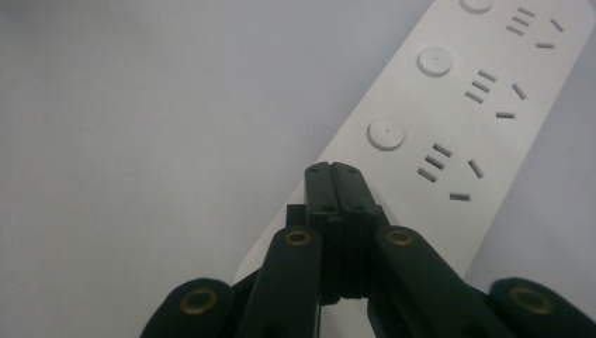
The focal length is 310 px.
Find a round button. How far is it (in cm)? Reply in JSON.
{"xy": [385, 130], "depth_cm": 12.3}
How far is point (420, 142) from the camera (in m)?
0.123
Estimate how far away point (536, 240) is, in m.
0.140
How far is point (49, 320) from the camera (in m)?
0.131
